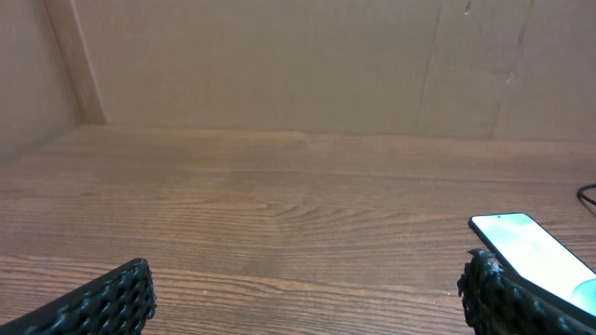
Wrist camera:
Question: Next: depth of the surface at 42,107 minus depth of the surface at 451,187.
Answer: It's 5.7 in deeper.

Question: Give the depth of the surface at 474,122 relative to the camera.
Answer: That's 22.9 in.

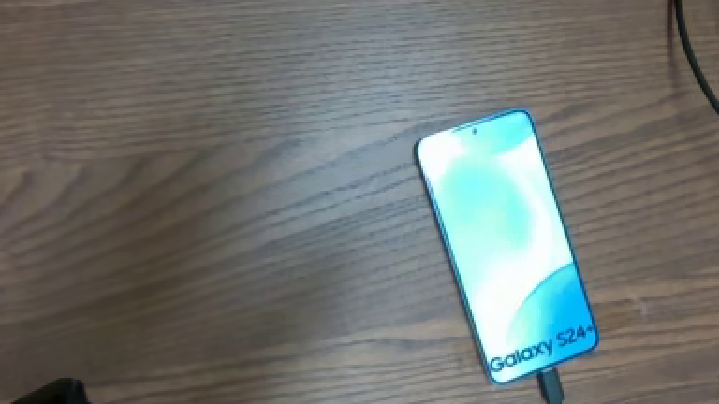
Question: Give the depth of the surface at 497,331 relative to the camera.
Answer: That's 14.5 in.

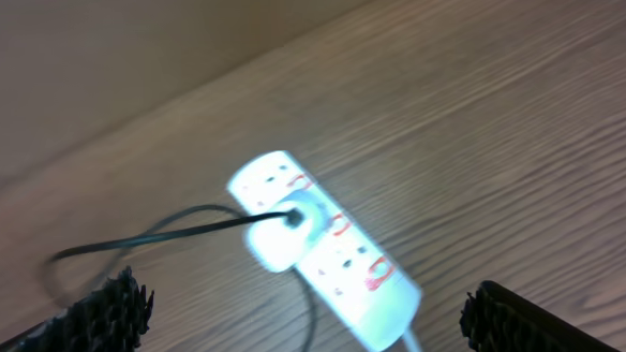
Question: Give the depth of the surface at 612,50 relative to the camera.
Answer: That's 13.8 in.

